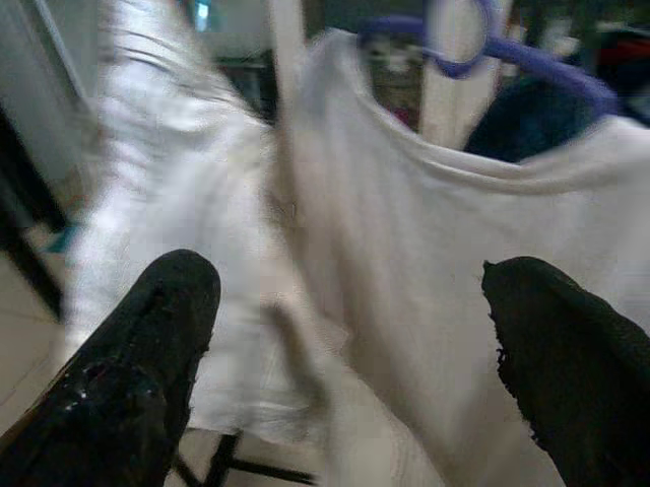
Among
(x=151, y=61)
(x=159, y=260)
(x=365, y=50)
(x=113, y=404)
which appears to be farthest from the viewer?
(x=365, y=50)

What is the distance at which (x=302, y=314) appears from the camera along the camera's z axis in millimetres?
156

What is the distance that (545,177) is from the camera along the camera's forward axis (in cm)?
19.0

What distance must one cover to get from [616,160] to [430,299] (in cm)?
16.2

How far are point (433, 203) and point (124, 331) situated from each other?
0.218 meters

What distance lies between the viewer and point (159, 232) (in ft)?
0.578

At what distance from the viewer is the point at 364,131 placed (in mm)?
290

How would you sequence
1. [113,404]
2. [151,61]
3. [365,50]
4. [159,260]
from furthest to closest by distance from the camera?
[365,50] → [151,61] → [159,260] → [113,404]

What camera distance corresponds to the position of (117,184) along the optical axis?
0.186 metres

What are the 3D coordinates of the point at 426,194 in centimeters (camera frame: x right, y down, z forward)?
(6.2, -2.8, 25.9)

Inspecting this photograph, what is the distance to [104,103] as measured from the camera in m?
0.170

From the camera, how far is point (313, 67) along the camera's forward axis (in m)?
0.301

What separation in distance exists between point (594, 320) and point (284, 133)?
320mm

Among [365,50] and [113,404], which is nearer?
[113,404]

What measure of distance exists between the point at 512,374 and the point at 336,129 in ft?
0.824

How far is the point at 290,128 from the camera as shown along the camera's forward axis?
0.351 metres

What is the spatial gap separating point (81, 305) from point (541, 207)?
231 mm

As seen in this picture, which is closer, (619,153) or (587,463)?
(587,463)

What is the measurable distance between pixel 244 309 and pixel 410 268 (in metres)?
0.170

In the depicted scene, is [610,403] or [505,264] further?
[505,264]

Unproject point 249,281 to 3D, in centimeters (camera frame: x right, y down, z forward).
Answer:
(-3.0, 1.7, 15.9)

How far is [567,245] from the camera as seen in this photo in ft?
0.639

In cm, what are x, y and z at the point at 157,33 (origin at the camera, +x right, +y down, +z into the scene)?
(-6.6, -8.0, 15.8)
